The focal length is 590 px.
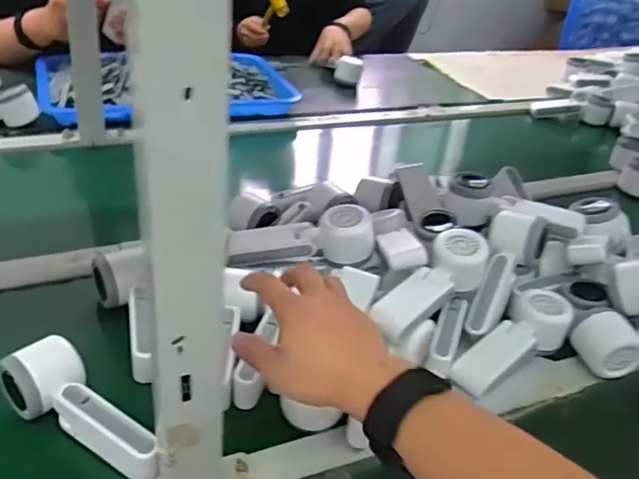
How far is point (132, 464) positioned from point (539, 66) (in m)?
1.439

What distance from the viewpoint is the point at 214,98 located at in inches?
10.70

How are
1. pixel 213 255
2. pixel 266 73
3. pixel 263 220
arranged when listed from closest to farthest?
pixel 213 255, pixel 263 220, pixel 266 73

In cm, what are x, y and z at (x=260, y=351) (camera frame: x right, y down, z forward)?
(-4.4, 8.3, 43.4)

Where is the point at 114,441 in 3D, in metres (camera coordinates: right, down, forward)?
(-0.166, 0.164, 0.472)

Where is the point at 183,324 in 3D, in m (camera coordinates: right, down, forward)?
(-0.080, 0.050, 0.342)

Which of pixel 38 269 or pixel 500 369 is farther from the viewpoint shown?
pixel 38 269

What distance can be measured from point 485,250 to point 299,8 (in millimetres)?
1522

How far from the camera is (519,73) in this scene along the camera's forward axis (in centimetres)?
150.6

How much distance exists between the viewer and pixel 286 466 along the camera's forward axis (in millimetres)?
486

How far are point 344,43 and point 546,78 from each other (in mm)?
510

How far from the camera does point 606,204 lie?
0.752 m

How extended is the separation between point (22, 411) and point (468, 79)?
130.2 cm

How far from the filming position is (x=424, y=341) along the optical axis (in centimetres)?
58.6

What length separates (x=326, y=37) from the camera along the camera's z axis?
1.415 m

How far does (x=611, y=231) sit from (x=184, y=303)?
603 mm

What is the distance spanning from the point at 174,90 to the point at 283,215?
49.3 centimetres

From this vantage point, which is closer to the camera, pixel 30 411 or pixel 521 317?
pixel 30 411

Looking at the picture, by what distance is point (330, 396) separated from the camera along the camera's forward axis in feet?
1.314

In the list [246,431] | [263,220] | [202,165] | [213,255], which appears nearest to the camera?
[202,165]

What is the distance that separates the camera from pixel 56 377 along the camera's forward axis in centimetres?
49.6

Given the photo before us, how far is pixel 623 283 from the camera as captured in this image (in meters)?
0.634

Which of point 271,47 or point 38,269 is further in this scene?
point 271,47
